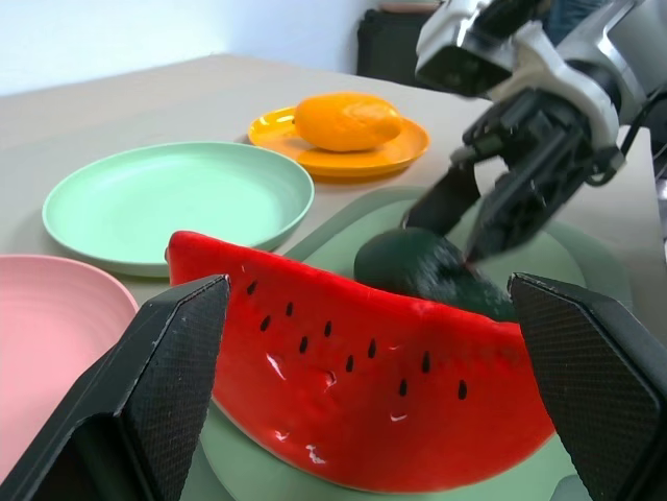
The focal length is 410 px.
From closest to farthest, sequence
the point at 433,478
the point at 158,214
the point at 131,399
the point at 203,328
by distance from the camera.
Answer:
the point at 131,399 → the point at 203,328 → the point at 433,478 → the point at 158,214

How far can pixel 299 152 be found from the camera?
16.92 inches

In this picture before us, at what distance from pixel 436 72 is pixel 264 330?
6.62 inches

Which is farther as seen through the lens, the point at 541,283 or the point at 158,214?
the point at 158,214

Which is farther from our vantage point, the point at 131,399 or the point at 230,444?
the point at 230,444

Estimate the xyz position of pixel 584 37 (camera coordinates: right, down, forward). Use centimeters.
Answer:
(13.6, -11.6, 22.0)

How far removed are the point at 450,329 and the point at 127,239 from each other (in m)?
0.24

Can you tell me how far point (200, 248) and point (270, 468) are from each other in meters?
0.09

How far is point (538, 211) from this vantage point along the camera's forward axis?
0.592 ft

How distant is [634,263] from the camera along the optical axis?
0.29m

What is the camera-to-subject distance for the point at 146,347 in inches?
2.54

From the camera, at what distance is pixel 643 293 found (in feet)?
0.86

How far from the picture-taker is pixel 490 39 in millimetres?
201

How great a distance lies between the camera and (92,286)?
0.22m

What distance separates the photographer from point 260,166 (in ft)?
1.24

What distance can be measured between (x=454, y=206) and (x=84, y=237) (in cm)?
25.0

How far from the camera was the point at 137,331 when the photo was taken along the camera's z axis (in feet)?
0.22

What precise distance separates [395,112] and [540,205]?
0.835 ft

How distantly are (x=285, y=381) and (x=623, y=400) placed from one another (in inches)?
4.46

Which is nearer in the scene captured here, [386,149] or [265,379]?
[265,379]

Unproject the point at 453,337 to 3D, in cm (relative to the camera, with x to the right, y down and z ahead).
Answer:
(3.7, 2.7, 12.7)

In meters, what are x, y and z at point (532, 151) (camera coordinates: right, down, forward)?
(0.094, -0.047, 0.193)

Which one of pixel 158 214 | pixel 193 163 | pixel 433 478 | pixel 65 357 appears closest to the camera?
pixel 433 478
